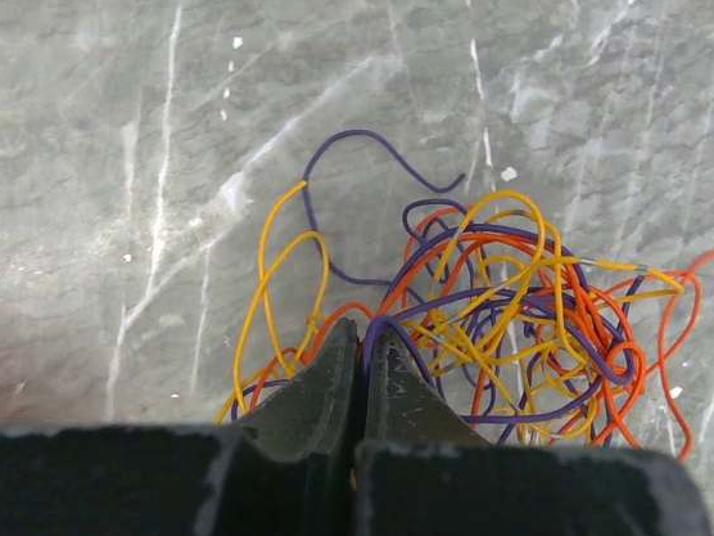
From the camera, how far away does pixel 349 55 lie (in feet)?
0.762

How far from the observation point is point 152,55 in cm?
21.9

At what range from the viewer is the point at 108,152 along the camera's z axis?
0.716 feet

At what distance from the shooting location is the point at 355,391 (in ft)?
0.320

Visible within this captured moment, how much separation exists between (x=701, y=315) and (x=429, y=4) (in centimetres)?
20.3

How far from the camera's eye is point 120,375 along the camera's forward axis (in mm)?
223

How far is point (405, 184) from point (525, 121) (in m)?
0.065

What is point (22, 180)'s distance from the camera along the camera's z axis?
0.700 ft

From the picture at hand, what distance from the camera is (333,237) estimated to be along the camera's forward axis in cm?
23.5

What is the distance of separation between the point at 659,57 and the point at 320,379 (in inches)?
9.95

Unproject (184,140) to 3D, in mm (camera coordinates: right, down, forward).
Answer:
(-67, -50, 223)

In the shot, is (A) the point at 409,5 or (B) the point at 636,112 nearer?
(A) the point at 409,5

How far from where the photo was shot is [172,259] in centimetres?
22.4

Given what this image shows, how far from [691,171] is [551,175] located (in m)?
0.079

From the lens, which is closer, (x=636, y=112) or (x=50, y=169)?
(x=50, y=169)

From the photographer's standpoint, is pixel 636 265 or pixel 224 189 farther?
pixel 636 265

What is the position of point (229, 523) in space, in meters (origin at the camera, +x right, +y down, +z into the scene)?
(-0.008, 0.017, 0.036)
